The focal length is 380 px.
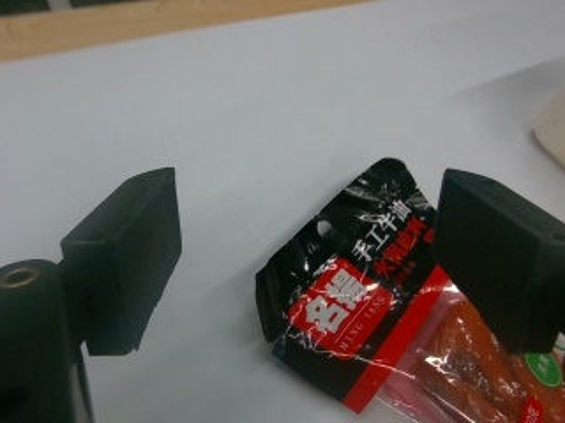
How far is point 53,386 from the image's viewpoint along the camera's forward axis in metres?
0.049

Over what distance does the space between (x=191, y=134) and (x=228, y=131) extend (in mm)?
22

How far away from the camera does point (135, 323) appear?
80 mm

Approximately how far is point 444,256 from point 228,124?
16.2cm

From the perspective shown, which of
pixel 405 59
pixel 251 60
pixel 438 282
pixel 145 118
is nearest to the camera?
pixel 438 282

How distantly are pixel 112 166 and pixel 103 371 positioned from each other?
0.330 feet

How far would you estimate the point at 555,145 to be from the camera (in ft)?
0.844

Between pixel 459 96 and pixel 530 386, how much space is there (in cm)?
21.5

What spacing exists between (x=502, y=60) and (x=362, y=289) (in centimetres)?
28.5

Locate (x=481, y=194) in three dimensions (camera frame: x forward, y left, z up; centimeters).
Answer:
(8.9, -4.7, 0.4)

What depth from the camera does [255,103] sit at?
0.245m

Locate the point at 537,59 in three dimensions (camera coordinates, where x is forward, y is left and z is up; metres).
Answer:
(0.353, -0.238, 0.142)

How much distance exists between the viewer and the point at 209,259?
17.9 cm

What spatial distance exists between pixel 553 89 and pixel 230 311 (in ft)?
1.102

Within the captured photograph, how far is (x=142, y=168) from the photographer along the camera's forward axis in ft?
0.655

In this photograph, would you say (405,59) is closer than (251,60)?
No

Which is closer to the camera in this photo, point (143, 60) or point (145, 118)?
point (145, 118)

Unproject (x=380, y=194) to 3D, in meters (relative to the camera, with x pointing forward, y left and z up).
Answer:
(0.200, -0.051, 0.009)

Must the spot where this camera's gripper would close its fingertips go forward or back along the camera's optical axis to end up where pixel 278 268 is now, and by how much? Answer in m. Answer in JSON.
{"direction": "forward", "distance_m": 0.059}

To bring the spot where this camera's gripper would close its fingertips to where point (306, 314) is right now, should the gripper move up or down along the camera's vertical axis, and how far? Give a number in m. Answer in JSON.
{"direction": "down", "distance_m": 0.048}

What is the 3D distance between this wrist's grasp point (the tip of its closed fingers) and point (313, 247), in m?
0.074

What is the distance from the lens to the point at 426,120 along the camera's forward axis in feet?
0.879

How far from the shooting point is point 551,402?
151 millimetres

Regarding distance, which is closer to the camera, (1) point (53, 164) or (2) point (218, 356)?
(2) point (218, 356)

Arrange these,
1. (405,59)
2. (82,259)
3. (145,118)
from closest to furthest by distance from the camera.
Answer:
1. (82,259)
2. (145,118)
3. (405,59)

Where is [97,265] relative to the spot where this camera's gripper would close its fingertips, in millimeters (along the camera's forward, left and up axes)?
(-35, 40, -15)

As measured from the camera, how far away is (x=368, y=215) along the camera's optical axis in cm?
19.3
